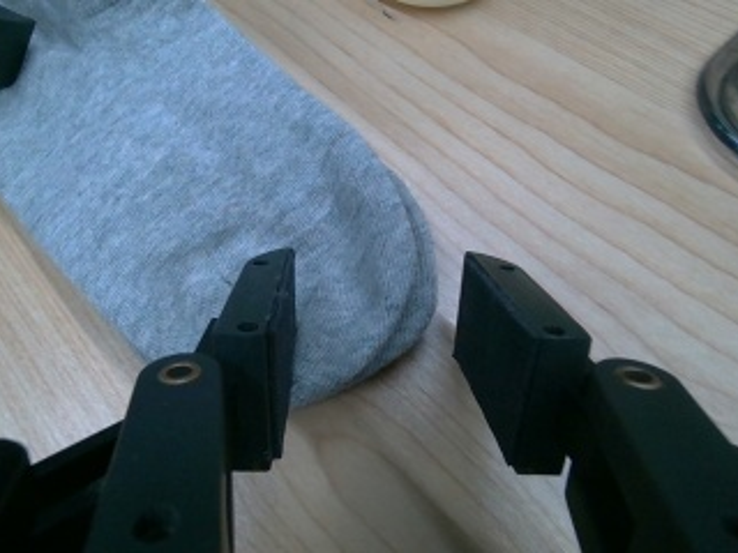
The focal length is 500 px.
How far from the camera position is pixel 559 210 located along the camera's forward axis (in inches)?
5.08

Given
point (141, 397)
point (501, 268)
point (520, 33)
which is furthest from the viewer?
point (520, 33)

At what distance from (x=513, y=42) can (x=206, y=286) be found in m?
0.122

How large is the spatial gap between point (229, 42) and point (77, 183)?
5.4 centimetres

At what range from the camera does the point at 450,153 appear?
13.8 cm

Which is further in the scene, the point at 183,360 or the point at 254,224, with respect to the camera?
the point at 254,224

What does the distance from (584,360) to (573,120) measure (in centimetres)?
9.6

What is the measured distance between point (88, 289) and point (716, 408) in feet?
0.441

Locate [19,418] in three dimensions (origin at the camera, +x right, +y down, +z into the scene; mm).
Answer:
(-76, 31, 103)

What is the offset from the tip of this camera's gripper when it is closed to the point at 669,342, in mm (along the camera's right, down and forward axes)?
(64, 8, 0)

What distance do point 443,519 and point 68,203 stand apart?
107mm

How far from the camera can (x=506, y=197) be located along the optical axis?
0.430ft

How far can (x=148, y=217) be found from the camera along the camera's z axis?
4.23 inches

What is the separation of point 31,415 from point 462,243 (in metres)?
0.105

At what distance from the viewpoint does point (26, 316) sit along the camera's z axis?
11.4 cm

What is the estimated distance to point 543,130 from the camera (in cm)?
14.1

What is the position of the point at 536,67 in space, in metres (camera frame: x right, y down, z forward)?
(0.050, -0.063, 0.153)

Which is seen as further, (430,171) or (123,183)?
(430,171)

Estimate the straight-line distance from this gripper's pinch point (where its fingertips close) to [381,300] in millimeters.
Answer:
20

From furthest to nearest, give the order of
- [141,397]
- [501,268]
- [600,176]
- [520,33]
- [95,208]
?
[520,33]
[600,176]
[95,208]
[501,268]
[141,397]

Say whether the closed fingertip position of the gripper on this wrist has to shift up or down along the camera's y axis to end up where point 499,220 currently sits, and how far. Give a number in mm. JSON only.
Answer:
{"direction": "up", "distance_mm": 21}

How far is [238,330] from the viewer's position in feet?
0.227

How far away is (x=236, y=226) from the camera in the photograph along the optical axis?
10.6 centimetres

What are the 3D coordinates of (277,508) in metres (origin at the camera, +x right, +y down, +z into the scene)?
(-0.018, 0.045, 0.096)

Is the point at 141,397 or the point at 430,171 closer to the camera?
the point at 141,397

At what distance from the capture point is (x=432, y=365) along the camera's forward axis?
4.28 inches

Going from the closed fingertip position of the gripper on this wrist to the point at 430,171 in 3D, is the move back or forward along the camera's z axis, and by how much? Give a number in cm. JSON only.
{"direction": "forward", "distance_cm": 2.2}
